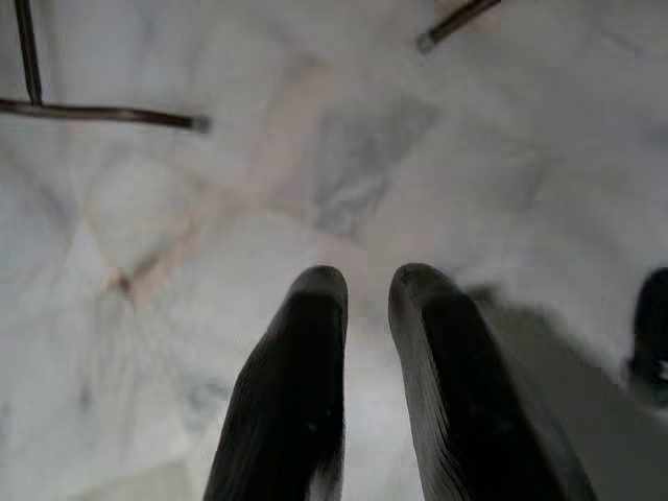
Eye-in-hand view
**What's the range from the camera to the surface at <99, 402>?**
~76.8 cm

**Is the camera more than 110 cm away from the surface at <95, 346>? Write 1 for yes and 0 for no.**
0

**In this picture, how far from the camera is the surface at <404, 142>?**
~67.3 cm

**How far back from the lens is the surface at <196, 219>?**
~73.3 cm

